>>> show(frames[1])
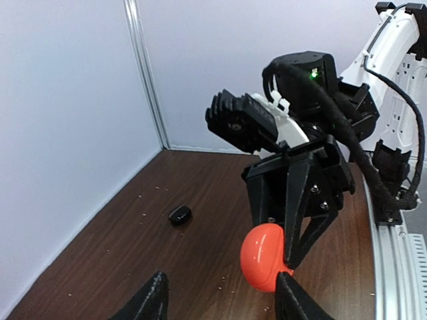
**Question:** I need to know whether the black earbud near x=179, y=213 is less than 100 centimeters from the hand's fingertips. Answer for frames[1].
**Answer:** Yes

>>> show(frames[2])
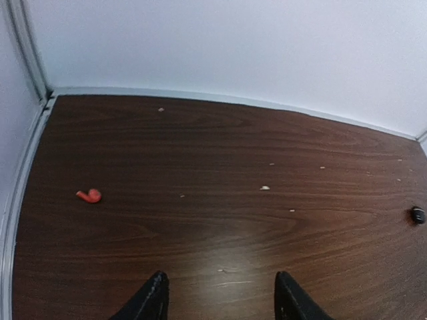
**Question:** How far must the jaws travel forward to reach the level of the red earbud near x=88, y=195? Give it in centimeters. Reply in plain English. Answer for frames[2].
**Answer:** Ignoring sideways offset, the red earbud near x=88, y=195 is ahead of the fingertips along the tool axis by 15.1 centimeters.

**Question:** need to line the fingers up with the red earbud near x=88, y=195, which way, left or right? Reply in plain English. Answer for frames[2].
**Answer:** Horizontally, the red earbud near x=88, y=195 is offset from the gripper to the left.

